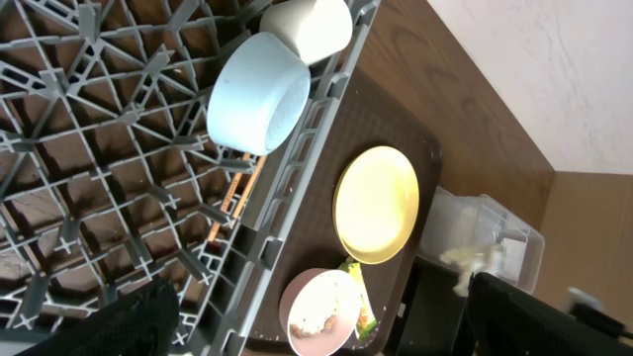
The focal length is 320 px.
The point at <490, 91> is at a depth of 715 millimeters.
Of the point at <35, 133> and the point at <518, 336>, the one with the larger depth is the point at <35, 133>.
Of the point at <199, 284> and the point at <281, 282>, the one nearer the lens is the point at <199, 284>.
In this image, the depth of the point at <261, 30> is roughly 337 millimeters.
